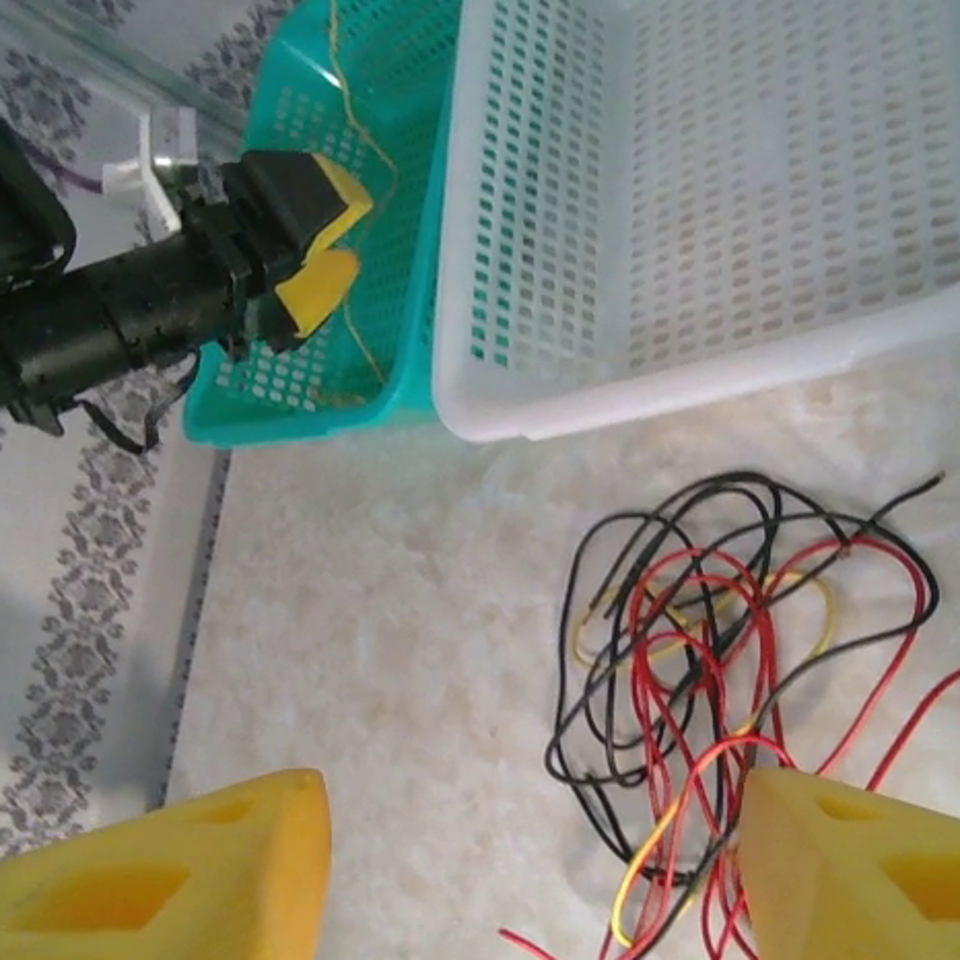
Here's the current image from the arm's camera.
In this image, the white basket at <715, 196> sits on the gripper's right.
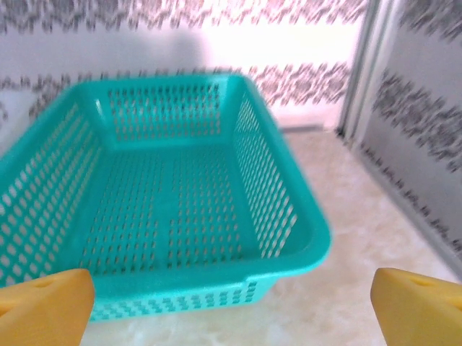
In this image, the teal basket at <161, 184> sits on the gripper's left.
